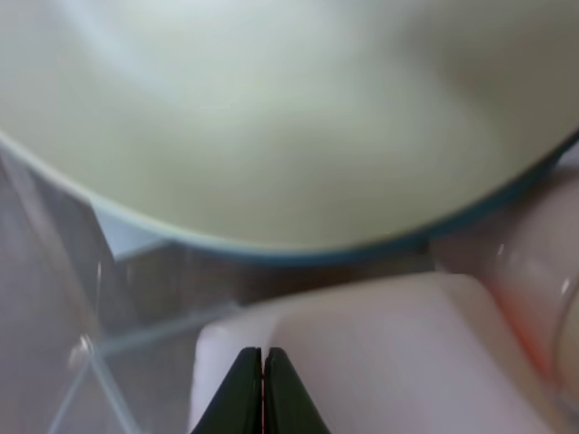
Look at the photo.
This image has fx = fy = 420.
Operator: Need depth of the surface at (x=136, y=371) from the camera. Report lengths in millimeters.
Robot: The camera is 196mm from the surface at (x=136, y=371).
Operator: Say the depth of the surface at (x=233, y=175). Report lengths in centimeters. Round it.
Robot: Estimated at 13cm.
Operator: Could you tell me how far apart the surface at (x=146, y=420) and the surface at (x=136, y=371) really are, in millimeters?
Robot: Around 31mm.
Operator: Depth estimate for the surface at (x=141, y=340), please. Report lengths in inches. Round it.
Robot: Somewhere near 8in.
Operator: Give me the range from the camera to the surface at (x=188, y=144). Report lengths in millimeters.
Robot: I'd estimate 133mm.
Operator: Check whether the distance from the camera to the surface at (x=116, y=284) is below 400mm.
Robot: yes
